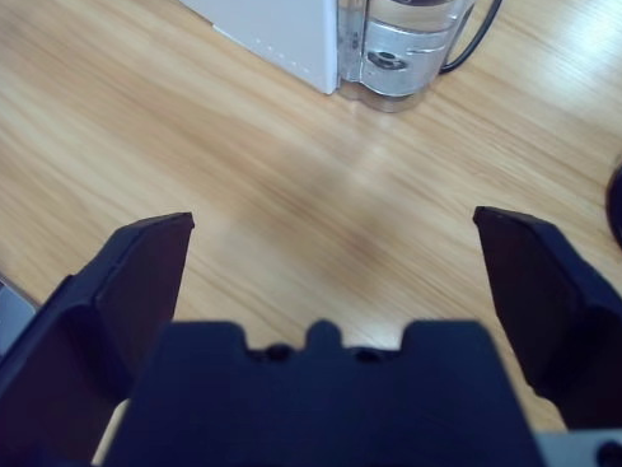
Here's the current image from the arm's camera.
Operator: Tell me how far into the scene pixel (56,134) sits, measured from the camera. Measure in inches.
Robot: 12.7
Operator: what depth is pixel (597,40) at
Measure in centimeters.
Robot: 31.1
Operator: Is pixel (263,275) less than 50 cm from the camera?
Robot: yes
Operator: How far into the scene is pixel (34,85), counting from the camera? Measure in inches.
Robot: 13.1
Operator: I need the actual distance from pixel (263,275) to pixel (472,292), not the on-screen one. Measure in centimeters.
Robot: 15.8
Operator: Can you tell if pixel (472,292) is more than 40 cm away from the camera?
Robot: no
